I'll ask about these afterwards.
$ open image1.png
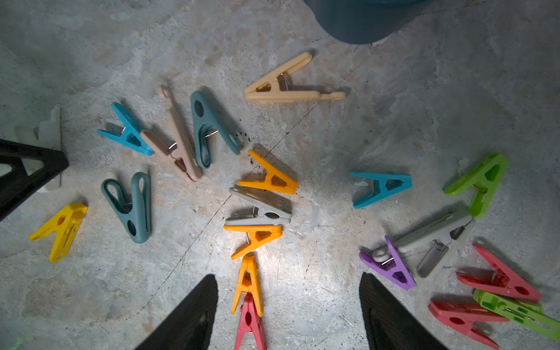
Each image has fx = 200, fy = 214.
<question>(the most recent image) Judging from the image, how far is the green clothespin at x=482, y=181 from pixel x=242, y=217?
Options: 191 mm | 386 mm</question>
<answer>191 mm</answer>
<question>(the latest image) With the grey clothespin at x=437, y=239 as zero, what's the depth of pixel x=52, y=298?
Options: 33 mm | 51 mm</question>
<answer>33 mm</answer>
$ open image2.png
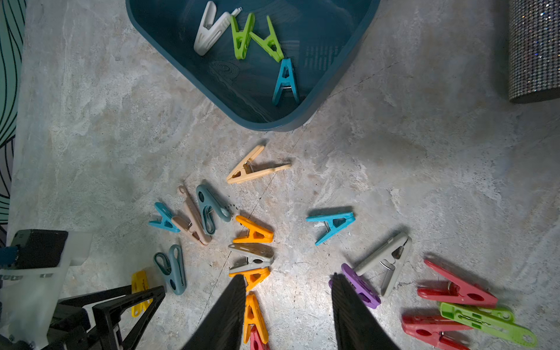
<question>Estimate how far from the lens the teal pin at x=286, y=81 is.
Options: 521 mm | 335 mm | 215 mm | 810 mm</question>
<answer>215 mm</answer>
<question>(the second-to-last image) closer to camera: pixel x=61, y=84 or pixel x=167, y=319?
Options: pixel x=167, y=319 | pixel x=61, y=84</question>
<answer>pixel x=167, y=319</answer>
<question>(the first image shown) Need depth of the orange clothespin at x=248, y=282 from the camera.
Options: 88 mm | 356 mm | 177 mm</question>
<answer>177 mm</answer>
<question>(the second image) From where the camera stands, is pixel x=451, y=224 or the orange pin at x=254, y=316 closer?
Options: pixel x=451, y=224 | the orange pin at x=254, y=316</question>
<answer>pixel x=451, y=224</answer>
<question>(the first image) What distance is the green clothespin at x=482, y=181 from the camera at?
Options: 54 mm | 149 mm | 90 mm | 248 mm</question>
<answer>149 mm</answer>
